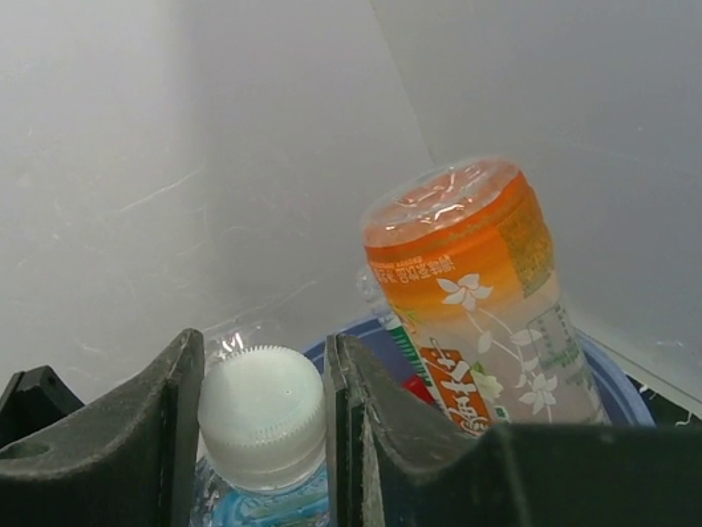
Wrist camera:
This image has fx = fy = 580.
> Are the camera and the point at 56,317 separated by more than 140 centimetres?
No
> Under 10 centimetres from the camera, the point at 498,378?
No
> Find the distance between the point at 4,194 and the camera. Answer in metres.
0.563 metres, roughly.
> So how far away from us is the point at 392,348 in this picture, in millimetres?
Depth: 357 millimetres.
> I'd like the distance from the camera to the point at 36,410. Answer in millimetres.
Estimated at 256 millimetres.
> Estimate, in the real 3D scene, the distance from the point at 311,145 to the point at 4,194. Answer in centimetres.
34.0 centimetres
